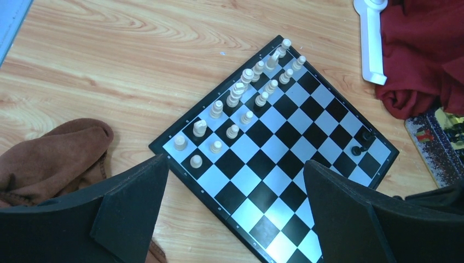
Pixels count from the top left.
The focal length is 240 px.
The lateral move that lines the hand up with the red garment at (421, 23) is 0.296 m to the right.
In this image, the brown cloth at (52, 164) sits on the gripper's left.
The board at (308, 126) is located 0.245 m from the end effector's fingertips.
